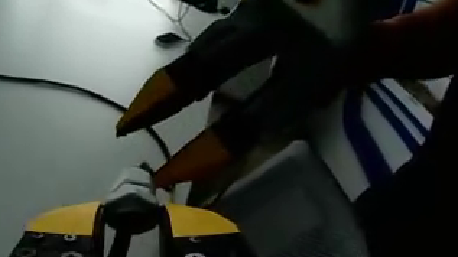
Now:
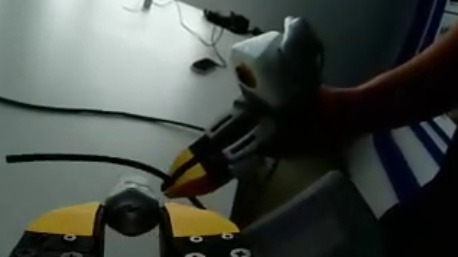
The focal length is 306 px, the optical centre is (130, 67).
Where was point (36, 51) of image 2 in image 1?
[0, 23]
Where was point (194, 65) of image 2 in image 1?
[158, 39]
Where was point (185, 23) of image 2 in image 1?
out of view
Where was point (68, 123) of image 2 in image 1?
[28, 93]
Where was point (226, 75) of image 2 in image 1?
hidden
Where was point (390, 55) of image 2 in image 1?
hidden
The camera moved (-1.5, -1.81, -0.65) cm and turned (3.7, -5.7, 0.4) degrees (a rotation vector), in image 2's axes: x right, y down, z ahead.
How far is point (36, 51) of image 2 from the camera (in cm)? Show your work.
In image 1: (0, 23)
Lens distortion: too large to triangulate
Depth ≈ 70.8 cm
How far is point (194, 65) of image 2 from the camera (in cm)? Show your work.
In image 1: (158, 39)
Lens distortion: small
With the camera's turn undone = (158, 39) rotated by (-3.7, 5.7, -0.4) degrees = (189, 58)
Disparity in y = 58 - 65 = -7 px, too small to triangulate
Depth ≈ 91.1 cm
